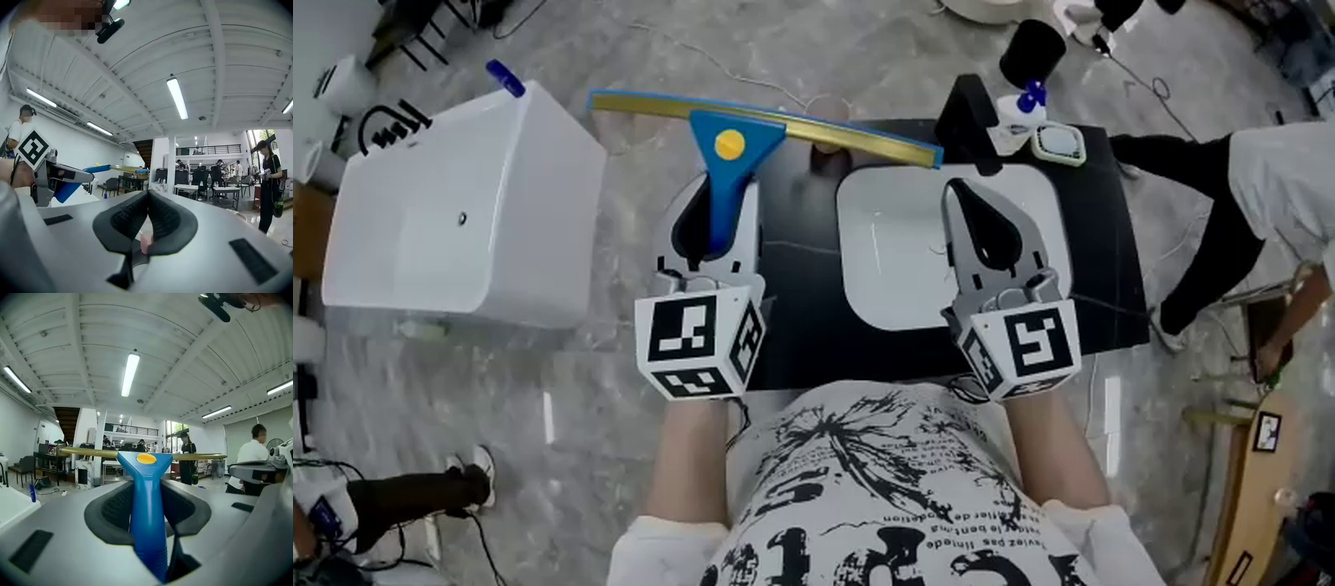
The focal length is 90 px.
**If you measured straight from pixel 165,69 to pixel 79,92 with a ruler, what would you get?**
8.5 feet

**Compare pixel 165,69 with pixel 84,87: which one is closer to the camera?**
Pixel 165,69

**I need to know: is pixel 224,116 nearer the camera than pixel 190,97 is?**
No

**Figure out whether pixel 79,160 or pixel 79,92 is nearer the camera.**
Pixel 79,92

